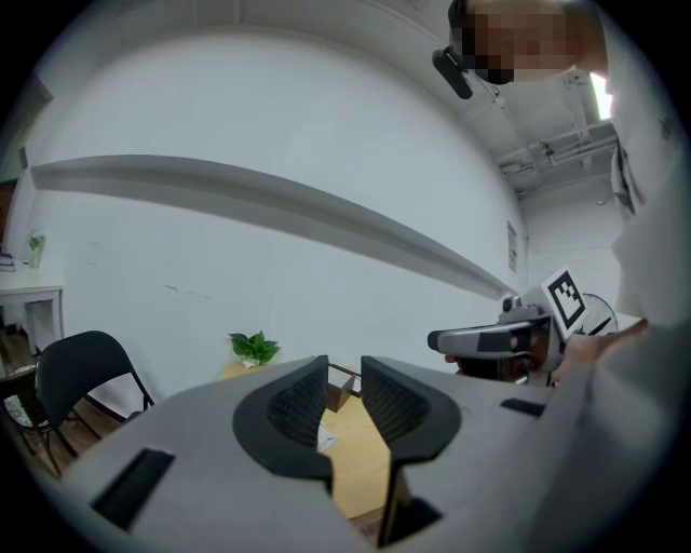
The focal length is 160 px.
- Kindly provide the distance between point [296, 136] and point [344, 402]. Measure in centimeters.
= 106.7
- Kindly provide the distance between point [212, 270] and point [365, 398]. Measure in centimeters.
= 75.8
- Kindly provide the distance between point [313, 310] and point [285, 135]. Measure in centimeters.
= 77.9
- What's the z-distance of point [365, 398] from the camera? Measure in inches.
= 3.9
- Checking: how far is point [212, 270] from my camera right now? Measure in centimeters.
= 57.7
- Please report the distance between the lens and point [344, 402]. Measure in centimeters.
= 50.5
